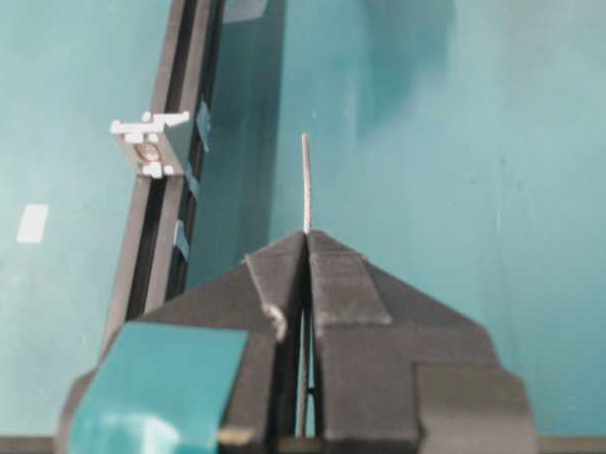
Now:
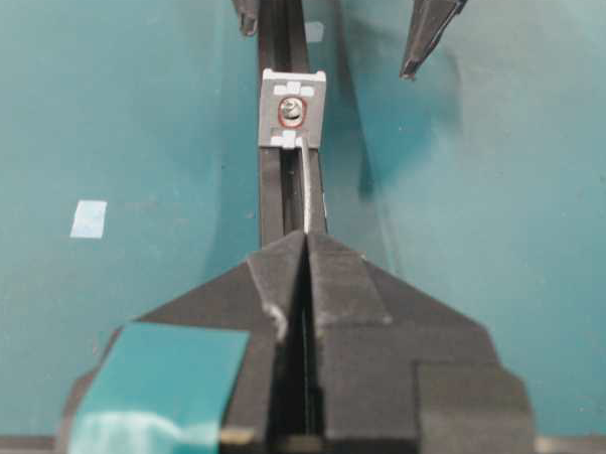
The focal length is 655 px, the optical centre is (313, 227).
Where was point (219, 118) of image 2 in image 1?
hidden
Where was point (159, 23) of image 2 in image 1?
[117, 8]
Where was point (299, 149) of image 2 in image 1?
[169, 177]
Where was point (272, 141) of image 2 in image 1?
[145, 171]
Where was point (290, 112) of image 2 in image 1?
[150, 151]
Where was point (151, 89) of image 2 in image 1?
[99, 85]
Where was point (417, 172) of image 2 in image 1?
[315, 166]
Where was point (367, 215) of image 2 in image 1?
[259, 214]
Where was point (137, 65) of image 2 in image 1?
[91, 59]
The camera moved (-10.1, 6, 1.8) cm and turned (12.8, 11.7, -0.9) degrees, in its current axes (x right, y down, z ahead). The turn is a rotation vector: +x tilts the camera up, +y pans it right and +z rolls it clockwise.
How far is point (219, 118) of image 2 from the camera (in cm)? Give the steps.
Match in image 1: hidden, so can't triangulate
Estimated depth: about 28.3 cm
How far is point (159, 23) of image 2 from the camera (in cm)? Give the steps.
Match in image 1: (117, 8)
Lens distortion: small
Without the rotation = (117, 8) rotated by (-12.8, -11.7, 0.9) degrees = (-24, 147)
Parallax in x = -24 - 159 = -183 px
Pixels from centre = -24 - 313 = -337 px
Depth = (focal length * move right - pixels from centre * move ahead) / parallax = (655 * (-10.1) - (-337) * 1.8) / (-183) = (-6615.5 - (-606.6)) / (-183) = -6008.9 / (-183) = 32.8 cm
